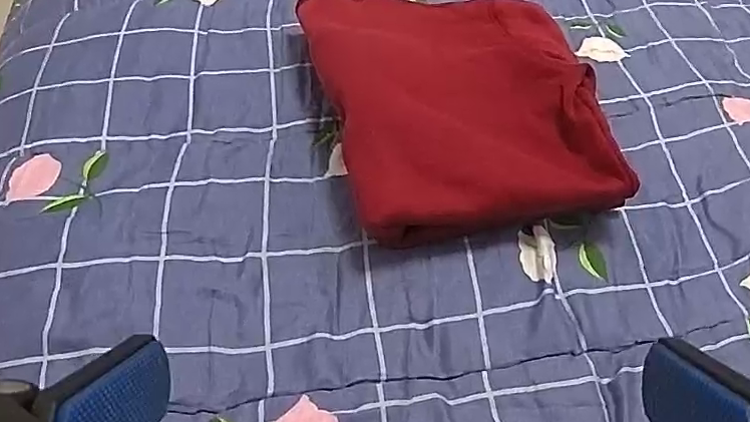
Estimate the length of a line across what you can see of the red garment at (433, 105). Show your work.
Actual size ~ 18.1 cm
Opposite edges: (342, 132), (582, 61)
Apparent size = sqrt((582 - 342)**2 + (132 - 61)**2) = 250 px
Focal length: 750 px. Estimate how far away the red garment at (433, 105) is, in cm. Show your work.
Depth = focal length * actual size / apparent size = 750 * 18.1 / 250 = 54.3 cm
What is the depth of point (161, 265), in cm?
45.1
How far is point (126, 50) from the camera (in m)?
0.616
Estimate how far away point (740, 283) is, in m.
0.497
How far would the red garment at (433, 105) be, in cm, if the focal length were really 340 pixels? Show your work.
Depth = focal length * actual size / apparent size = 340 * 18.1 / 250 = 24.6 cm
